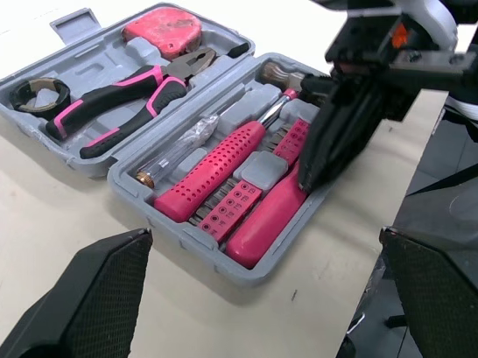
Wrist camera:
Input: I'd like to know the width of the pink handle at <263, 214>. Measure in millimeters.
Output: 21 millimeters
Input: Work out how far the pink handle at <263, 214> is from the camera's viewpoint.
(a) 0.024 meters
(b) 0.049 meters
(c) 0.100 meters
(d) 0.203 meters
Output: (d) 0.203 meters
